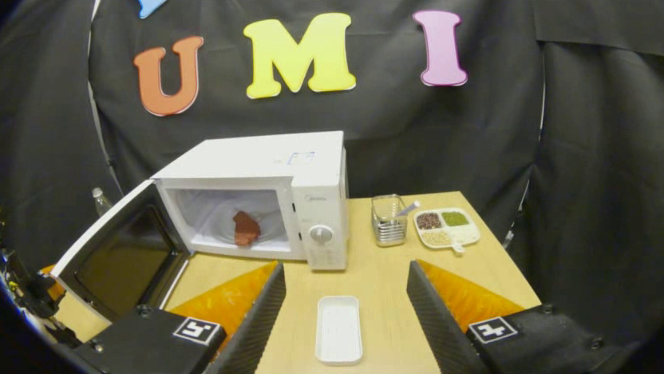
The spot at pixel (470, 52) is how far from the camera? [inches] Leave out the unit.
25.4

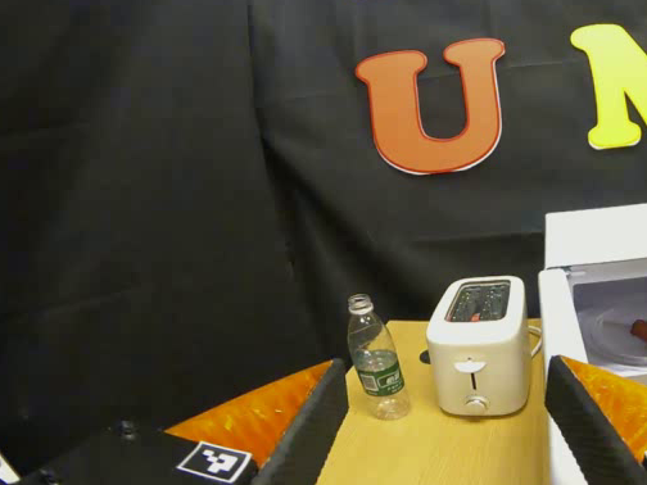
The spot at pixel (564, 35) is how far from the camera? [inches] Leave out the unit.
24.7

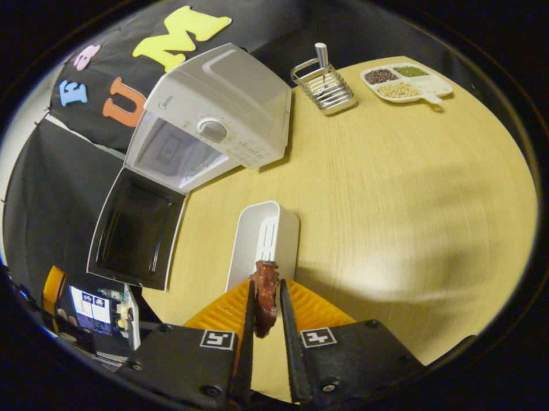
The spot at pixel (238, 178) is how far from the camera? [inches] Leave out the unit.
14.9

